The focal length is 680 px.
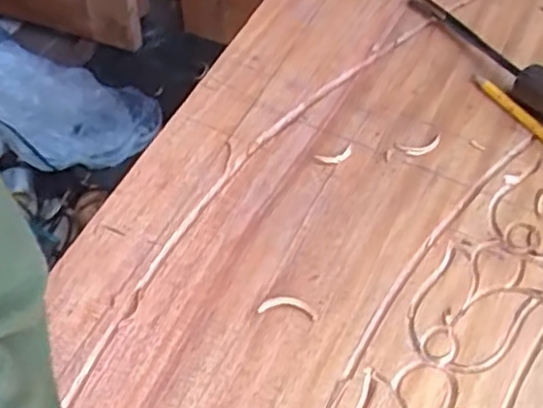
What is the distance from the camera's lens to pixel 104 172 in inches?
64.25

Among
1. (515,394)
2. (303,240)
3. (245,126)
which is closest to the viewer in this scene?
(515,394)

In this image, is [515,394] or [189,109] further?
[189,109]

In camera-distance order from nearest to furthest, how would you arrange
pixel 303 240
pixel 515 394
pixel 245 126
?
1. pixel 515 394
2. pixel 303 240
3. pixel 245 126

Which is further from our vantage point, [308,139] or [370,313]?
[308,139]

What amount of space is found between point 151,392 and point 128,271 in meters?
0.08

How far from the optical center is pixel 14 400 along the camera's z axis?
32.0 centimetres

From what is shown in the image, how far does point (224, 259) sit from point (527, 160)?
0.22m

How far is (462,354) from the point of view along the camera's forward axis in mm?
378

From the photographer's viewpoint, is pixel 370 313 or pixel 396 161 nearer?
pixel 370 313

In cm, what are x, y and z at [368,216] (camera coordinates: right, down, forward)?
(6.2, 0.8, 43.2)

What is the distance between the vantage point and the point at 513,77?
1.570 ft

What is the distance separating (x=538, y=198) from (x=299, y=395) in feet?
0.67

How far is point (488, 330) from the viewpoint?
0.39 m

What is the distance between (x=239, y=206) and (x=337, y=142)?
0.269ft

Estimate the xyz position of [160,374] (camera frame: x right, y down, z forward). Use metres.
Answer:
(-0.060, 0.093, 0.380)

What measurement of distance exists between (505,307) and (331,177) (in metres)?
0.14

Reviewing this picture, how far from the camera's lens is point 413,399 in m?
0.36

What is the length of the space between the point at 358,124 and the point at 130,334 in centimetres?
20.7

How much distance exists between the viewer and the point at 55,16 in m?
1.83

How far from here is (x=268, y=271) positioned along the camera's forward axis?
413 millimetres

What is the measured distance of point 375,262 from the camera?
0.41 m

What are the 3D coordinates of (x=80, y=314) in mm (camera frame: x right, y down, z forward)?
(-107, 63, 402)
